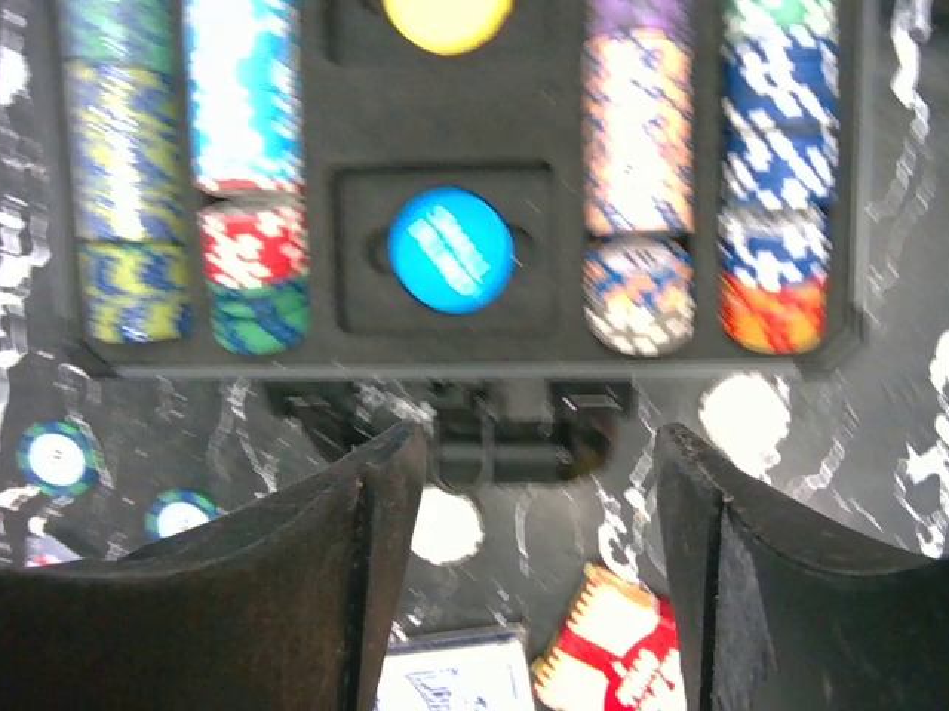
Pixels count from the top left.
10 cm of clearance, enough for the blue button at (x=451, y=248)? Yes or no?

yes

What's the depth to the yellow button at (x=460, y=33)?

26.1 cm

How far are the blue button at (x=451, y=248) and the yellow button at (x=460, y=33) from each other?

8.7 cm

